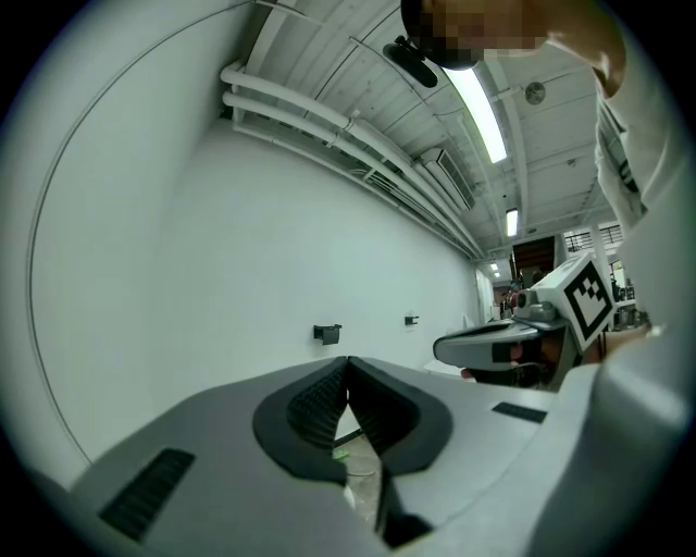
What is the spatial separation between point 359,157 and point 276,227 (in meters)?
0.953

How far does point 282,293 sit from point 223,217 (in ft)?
2.027

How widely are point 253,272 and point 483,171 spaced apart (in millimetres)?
2418

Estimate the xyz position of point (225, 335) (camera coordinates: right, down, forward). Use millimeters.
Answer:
(-685, 333, 778)

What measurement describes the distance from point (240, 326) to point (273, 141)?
1.401 meters

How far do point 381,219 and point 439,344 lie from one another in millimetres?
1792

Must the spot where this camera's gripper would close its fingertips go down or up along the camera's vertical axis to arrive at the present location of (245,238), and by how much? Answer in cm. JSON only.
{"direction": "up", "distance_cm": 29.3}

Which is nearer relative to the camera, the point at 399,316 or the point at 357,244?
the point at 357,244

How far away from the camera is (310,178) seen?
1286 mm

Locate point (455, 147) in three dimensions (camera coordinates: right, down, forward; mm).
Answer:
(1176, -1410, 1318)

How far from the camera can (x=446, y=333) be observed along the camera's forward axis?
236.9 centimetres

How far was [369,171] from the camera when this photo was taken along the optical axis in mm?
1483

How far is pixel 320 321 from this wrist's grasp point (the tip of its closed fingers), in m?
1.089

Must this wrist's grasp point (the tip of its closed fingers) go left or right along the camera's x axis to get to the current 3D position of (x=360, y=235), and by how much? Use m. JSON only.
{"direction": "right", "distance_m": 0.120}

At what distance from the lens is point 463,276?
11.095 ft

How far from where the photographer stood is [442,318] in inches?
91.72

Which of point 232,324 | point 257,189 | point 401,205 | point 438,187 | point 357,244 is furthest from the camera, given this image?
point 401,205

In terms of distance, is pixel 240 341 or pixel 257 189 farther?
pixel 257 189

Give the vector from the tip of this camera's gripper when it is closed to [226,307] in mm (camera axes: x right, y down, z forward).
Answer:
(-693, 121, 699)

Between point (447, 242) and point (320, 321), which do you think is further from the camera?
point (447, 242)

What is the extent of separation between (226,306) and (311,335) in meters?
0.575

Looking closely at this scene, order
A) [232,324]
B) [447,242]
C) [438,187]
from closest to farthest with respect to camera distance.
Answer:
1. [232,324]
2. [438,187]
3. [447,242]

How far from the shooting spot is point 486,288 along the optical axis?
483.2 centimetres

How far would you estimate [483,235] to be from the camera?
3.206 metres

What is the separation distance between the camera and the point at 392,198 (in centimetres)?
185.5

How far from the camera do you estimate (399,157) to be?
1.273 metres

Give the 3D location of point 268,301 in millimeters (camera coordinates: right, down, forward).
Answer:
(-489, 156, 958)
